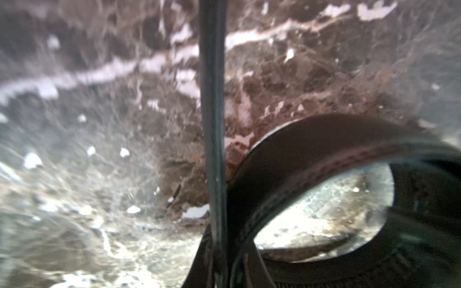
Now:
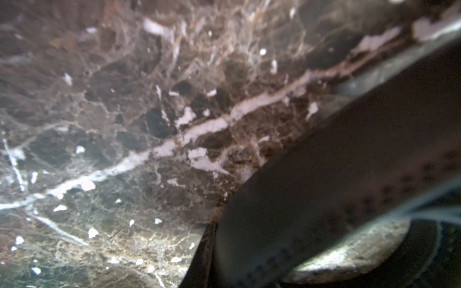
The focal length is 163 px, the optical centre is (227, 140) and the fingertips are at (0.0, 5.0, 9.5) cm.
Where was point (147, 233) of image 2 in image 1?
[107, 167]
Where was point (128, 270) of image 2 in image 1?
[67, 222]
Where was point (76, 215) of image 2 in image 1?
[18, 131]
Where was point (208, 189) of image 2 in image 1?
[189, 119]
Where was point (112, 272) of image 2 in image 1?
[42, 225]
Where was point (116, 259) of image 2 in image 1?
[54, 204]
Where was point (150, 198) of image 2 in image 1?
[122, 120]
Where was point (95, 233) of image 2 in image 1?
[36, 161]
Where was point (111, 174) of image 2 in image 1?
[84, 83]
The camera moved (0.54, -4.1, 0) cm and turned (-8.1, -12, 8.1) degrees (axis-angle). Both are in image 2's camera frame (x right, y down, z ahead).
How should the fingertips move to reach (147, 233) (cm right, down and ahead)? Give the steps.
In image 1: (107, 167)
Lens distortion: small
With the camera's turn undone = (107, 167) rotated by (8.1, 12, -8.1) degrees = (157, 154)
Shift in y = 154 - 233 = -79 px
Pixels from centre = 154 - 140 = 14 px
Depth = (focal length × move down - pixels from centre × move ahead) / shift = (163 × (-4.1) - 14 × 0) / (-79) = (-668.3 - 0) / (-79) = -668.3 / (-79) = 8.5 cm
Right of the camera ≈ -4.2 cm
Down from the camera ≈ 4.5 cm
Offset = (right, down, depth) - fingertips = (-4.2, 4.5, 8.5) - (0.0, 5.0, 9.5) = (-4.2, -0.5, -1.0) cm
Between the fingers? maybe
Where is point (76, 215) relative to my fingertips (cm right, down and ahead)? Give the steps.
In image 1: (18, 131)
Lens distortion: small
With the camera's turn undone = (18, 131) rotated by (8.1, 12, -8.1) degrees = (88, 134)
Shift in y = 134 - 215 = -81 px
Pixels from centre = 134 - 140 = -6 px
Depth = (focal length × move down - pixels from centre × move ahead) / shift = (163 × (-4.1) - (-6) × 0) / (-81) = (-668.3 - 0) / (-81) = -668.3 / (-81) = 8.3 cm
Right of the camera ≈ -7.6 cm
Down from the camera ≈ 3.6 cm
Offset = (right, down, depth) - fingertips = (-7.6, 3.6, 8.3) - (0.0, 5.0, 9.5) = (-7.6, -1.4, -1.2) cm
Between the fingers? no
